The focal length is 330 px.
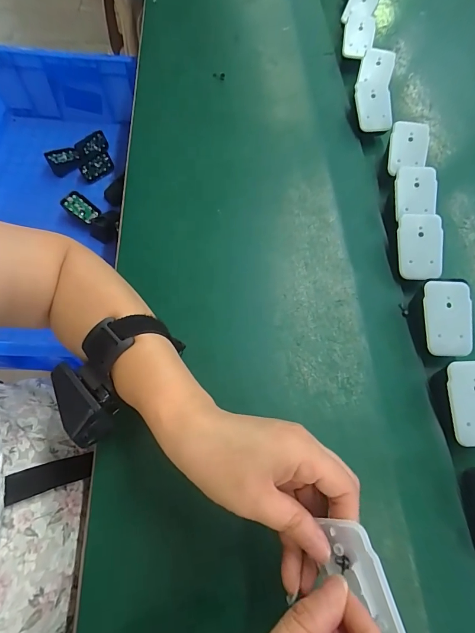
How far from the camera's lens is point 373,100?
41.5cm

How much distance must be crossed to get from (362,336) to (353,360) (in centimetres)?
2.7

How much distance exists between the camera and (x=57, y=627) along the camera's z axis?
273 millimetres

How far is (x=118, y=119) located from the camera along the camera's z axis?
2.442ft

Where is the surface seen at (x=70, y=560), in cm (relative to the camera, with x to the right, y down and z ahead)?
(-14.6, 21.4, 29.2)

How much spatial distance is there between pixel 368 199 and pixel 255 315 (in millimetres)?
206

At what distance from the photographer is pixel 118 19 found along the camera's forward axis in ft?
3.979

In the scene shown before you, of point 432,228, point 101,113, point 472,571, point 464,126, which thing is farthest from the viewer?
point 464,126

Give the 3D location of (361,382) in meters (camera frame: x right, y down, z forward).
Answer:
(0.114, 0.061, 0.307)

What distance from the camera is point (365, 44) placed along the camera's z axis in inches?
18.24

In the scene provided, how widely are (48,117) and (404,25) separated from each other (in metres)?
1.456

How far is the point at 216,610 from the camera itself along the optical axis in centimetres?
23.4

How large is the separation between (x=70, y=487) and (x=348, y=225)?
1.285 ft

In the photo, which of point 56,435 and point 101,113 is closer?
point 56,435

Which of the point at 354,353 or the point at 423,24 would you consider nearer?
the point at 354,353

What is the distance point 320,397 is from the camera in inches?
11.87

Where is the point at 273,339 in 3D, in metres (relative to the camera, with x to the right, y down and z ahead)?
(0.035, 0.022, 0.320)

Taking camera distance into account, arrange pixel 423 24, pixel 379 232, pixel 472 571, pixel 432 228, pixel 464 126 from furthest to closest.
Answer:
pixel 464 126 → pixel 423 24 → pixel 379 232 → pixel 432 228 → pixel 472 571

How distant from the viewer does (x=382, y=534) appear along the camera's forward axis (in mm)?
266

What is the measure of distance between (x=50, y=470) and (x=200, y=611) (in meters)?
0.169

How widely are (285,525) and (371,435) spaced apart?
0.450ft

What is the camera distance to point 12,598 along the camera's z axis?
0.248 metres

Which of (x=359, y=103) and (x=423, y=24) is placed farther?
(x=423, y=24)
